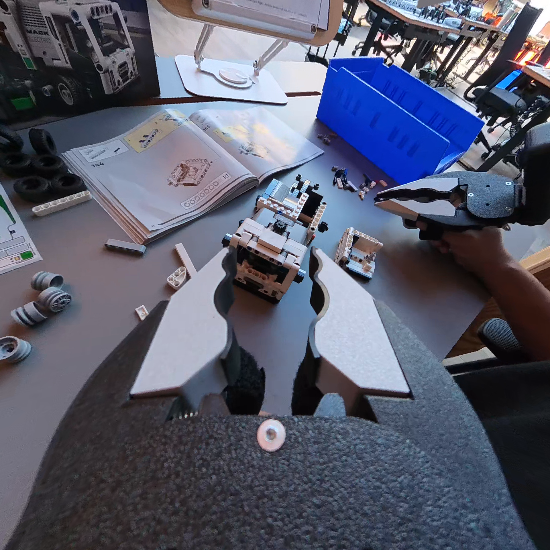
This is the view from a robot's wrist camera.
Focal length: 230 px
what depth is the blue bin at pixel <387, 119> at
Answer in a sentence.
The picture puts the blue bin at pixel <387, 119> at a depth of 420 mm.

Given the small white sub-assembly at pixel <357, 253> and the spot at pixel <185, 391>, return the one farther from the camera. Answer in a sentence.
Of the small white sub-assembly at pixel <357, 253> and the spot at pixel <185, 391>, the one with the larger depth is the small white sub-assembly at pixel <357, 253>.

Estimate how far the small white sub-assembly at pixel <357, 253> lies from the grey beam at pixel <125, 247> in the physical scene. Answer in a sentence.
The 3D distance between the grey beam at pixel <125, 247> and the small white sub-assembly at pixel <357, 253> comes to 291 mm.

